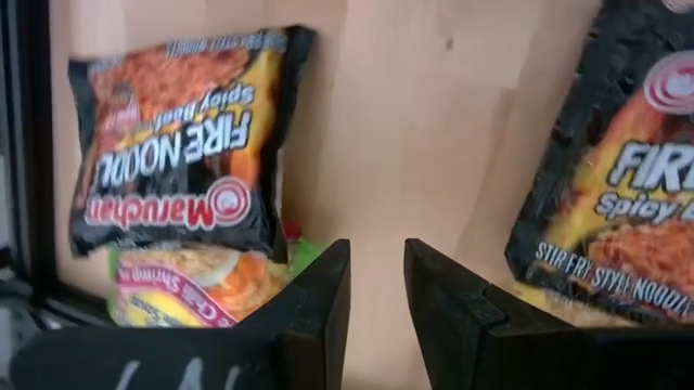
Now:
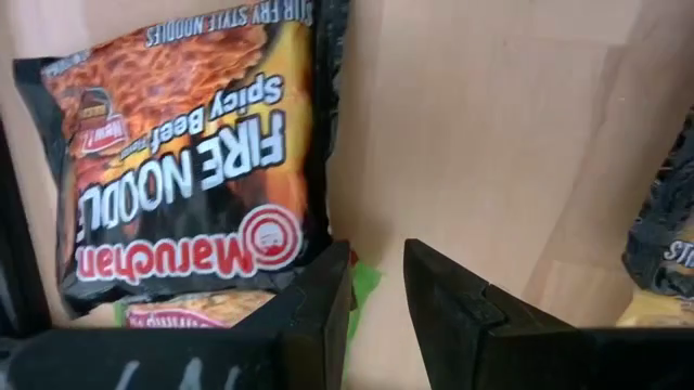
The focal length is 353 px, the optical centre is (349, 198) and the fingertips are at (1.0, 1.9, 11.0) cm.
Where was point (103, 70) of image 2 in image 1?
[131, 71]
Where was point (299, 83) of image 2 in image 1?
[267, 92]
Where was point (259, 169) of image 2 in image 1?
[228, 150]
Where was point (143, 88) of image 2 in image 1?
[157, 86]
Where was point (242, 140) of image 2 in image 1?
[219, 128]
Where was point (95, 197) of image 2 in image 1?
[109, 161]
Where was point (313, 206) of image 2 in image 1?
[262, 180]
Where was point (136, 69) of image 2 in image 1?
[154, 72]
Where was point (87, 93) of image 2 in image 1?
[117, 87]
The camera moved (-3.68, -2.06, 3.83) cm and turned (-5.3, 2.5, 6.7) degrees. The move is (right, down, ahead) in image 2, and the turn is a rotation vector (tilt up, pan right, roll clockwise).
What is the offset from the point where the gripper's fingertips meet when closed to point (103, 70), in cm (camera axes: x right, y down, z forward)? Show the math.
Match in image 1: (131, 71)
Lens distortion: small
Without the rotation = (131, 71) rotated by (5.3, -2.5, -6.7) degrees = (84, 58)
Disparity in x = 84 - 103 = -19 px
Pixels from centre = 84 - 349 = -265 px
Depth = (focal length * move right - pixels from centre * move ahead) / disparity = (353 * (-3.68) - (-265) * 3.83) / (-19) = (-1299.04 - (-1014.95)) / (-19) = -284.09 / (-19) = 15.0 cm
Right of the camera = (x - centre x) * depth / focal length = (103 - 349) * 15.0 / 353 = -10.5 cm
Down from the camera = (y - centre y) * depth / focal length = (70 - 198) * 15.0 / 353 = -5.4 cm
Offset = (right, down, depth) - fingertips = (-10.5, -5.4, 15.0) - (1.0, 1.9, 11.0) = (-11.5, -7.3, 4.0) cm
If I closed now, would that point be between the fingertips? no
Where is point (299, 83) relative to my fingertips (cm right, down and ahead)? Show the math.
Match in image 1: (267, 92)
Lens distortion: small
Without the rotation = (267, 92) rotated by (5.3, -2.5, -6.7) degrees = (233, 66)
Disparity in x = 233 - 299 = -66 px
Pixels from centre = 233 - 349 = -116 px
Depth = (focal length * move right - pixels from centre * move ahead) / disparity = (353 * (-3.68) - (-116) * 3.83) / (-66) = (-1299.04 - (-444.28)) / (-66) = -854.76 / (-66) = 13.0 cm
Right of the camera = (x - centre x) * depth / focal length = (299 - 349) * 13.0 / 353 = -1.8 cm
Down from the camera = (y - centre y) * depth / focal length = (83 - 198) * 13.0 / 353 = -4.2 cm
Offset = (right, down, depth) - fingertips = (-1.8, -4.2, 13.0) - (1.0, 1.9, 11.0) = (-2.8, -6.1, 2.0) cm
If I closed now, would that point be between the fingertips? no
